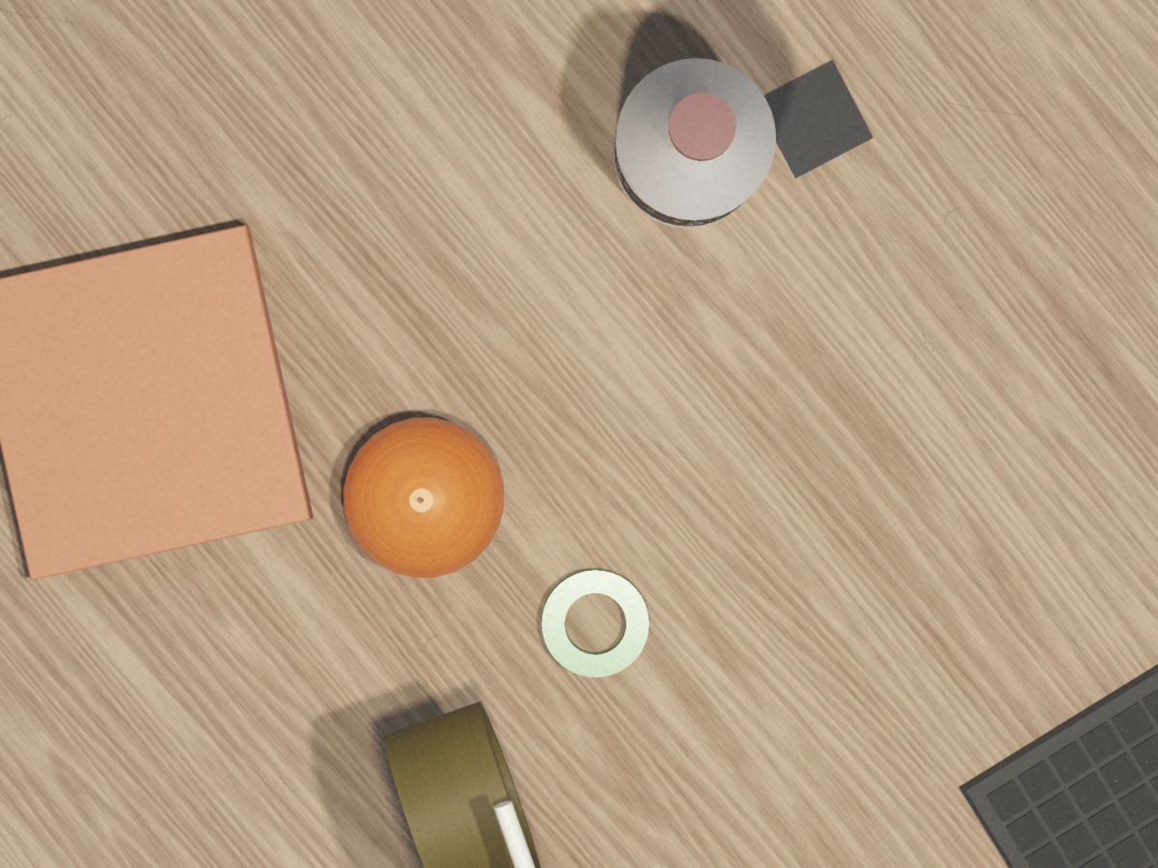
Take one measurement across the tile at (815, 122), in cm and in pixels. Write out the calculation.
Actual size ≈ 4.5 cm
Opposite edges: (794, 81), (833, 157)
Size in the image = √((833 - 794)² + (157 - 81)²) = 85 px
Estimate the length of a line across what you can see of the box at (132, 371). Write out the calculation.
Actual size ≈ 15.5 cm
Opposite edges: (107, 254), (171, 548)
Size in the image = √((171 - 107)² + (548 - 254)²) = 301 px
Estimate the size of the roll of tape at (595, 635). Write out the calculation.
Actual size ≈ 5.6 cm
Opposite edges: (595, 568), (595, 676)
Size in the image = 676 - 568 = 108 px
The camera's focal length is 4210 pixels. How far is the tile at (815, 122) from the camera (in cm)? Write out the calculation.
Distance = focal length · actual size / size in the image = 4210 · 4.5 / 85 = 222.9 cm
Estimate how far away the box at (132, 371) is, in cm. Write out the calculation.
Distance = focal length · actual size / size in the image = 4210 · 15.5 / 301 = 216.8 cm
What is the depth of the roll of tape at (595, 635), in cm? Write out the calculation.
Distance = focal length · actual size / size in the image = 4210 · 5.6 / 108 = 218.3 cm
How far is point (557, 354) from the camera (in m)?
2.189
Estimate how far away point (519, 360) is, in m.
2.189
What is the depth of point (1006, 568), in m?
2.191
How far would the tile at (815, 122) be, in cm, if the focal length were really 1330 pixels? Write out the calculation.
Distance = focal length · actual size / size in the image = 1330 · 4.5 / 85 = 70.4 cm
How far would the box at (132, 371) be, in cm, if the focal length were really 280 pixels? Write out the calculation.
Distance = focal length · actual size / size in the image = 280 · 15.5 / 301 = 14.4 cm
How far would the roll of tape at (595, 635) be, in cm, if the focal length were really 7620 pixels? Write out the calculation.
Distance = focal length · actual size / size in the image = 7620 · 5.6 / 108 = 395.1 cm
